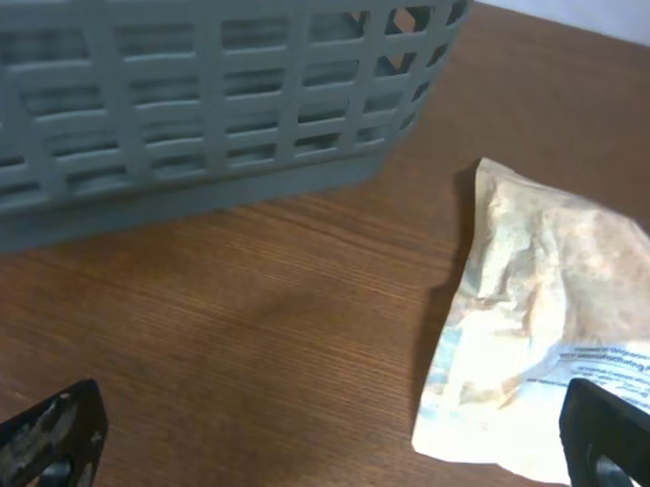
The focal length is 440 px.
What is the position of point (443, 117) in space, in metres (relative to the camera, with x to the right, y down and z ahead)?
(0.100, -0.106, 0.365)

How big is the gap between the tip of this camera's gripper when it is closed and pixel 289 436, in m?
0.12

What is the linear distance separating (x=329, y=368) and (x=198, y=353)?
6.5 cm

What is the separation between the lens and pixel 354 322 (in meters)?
0.24

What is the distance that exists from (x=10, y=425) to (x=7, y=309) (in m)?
0.18

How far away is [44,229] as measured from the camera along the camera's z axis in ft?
0.76

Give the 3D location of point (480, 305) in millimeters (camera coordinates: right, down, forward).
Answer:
(82, 32, 229)

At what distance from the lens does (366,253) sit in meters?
0.27

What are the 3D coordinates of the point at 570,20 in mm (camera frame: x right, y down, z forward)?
(294, -266, 511)

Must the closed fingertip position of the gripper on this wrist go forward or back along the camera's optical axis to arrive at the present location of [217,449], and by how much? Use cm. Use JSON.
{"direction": "forward", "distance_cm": 9.6}

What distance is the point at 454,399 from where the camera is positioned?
0.21 metres

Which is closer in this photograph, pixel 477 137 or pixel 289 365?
pixel 289 365

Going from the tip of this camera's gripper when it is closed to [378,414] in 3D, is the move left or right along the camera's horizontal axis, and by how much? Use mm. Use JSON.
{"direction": "right", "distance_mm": 23}

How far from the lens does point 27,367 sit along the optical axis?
0.20 metres

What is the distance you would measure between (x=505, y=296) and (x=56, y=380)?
0.22 meters

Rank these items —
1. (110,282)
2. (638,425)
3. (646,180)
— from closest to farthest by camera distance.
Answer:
(638,425), (110,282), (646,180)

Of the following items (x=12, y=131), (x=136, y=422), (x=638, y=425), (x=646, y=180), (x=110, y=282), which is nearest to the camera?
(x=638, y=425)

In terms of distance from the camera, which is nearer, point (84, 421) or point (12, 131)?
point (84, 421)

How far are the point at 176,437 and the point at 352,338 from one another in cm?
9.5

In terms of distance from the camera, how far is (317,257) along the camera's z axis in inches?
10.25

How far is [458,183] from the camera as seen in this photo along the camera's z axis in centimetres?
31.6

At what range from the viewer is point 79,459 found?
0.285ft

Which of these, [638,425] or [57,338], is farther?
[57,338]

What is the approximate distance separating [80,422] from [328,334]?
15.2 centimetres

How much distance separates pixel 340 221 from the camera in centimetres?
28.1

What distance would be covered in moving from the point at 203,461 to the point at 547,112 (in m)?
0.39

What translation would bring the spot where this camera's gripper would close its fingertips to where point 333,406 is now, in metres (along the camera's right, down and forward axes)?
(0.002, 0.043, 0.113)
